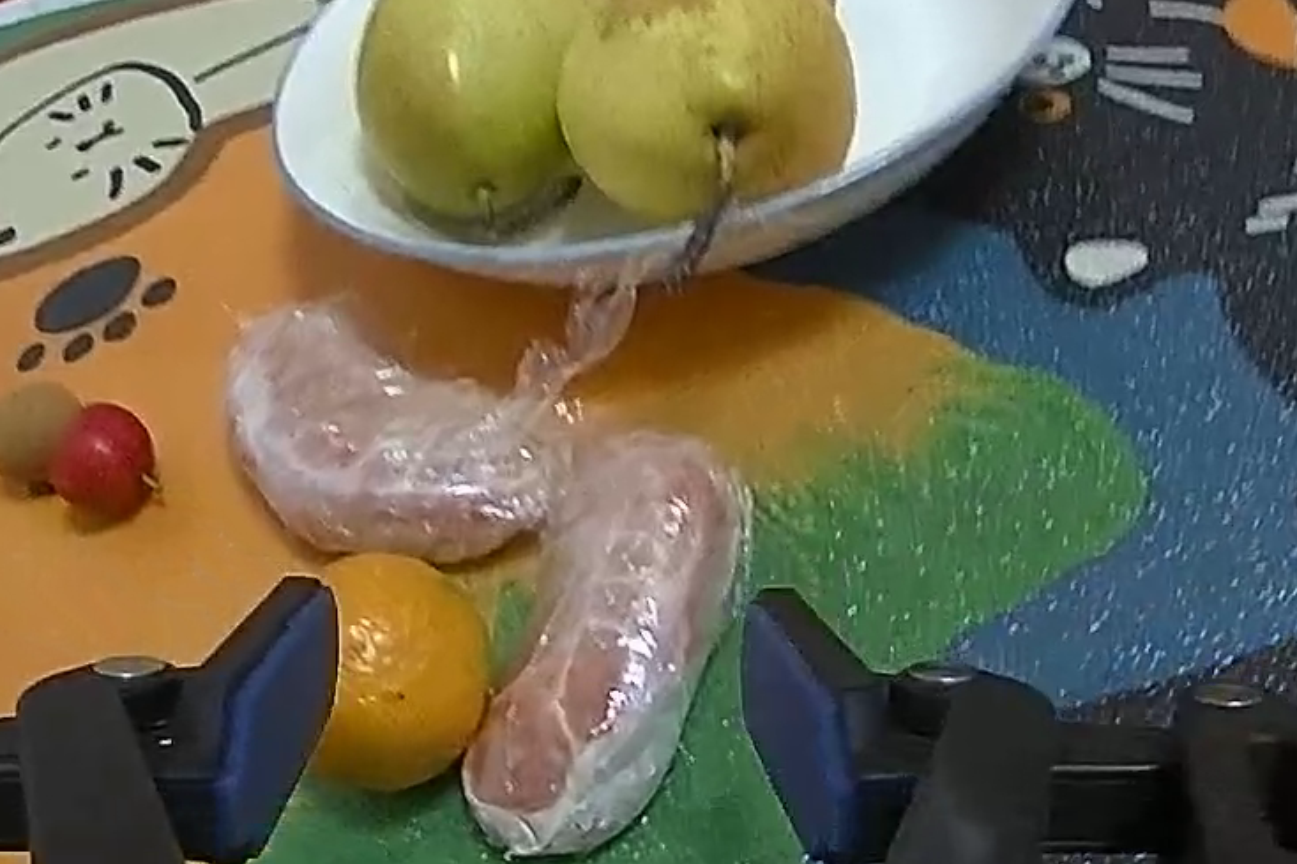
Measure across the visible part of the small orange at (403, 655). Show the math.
True size ≈ 3.9 cm
Opposite edges: (396, 790), (409, 557)
Apparent size = √((409 − 396)² + (790 − 557)²) = 233 px
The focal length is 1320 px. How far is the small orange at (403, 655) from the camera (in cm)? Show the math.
Distance = focal length × true size / apparent size = 1320 × 3.9 / 233 = 22.1 cm
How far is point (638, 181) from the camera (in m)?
0.250
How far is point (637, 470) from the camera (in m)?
0.224
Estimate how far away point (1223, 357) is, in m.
0.226
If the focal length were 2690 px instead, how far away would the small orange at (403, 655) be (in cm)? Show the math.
Distance = focal length × true size / apparent size = 2690 × 3.9 / 233 = 45.0 cm
